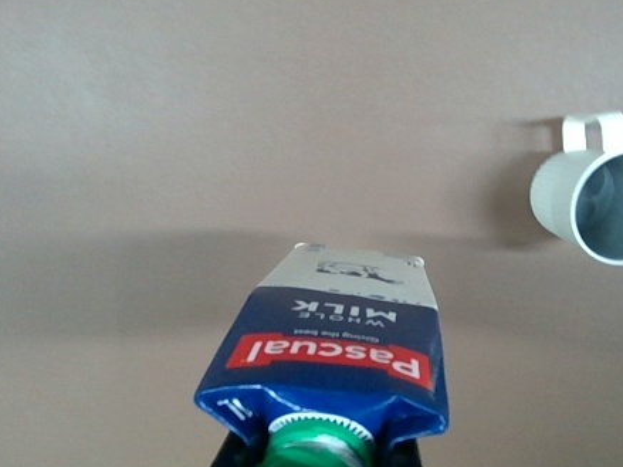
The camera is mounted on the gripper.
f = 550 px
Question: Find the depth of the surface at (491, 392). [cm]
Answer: Its depth is about 50.2 cm.

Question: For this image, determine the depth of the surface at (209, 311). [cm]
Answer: 50.4 cm or so.

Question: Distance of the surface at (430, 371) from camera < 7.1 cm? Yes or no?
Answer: No.

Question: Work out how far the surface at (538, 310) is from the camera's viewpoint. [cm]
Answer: That's 48.5 cm.

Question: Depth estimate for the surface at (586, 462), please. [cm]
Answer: About 50.9 cm from the camera.

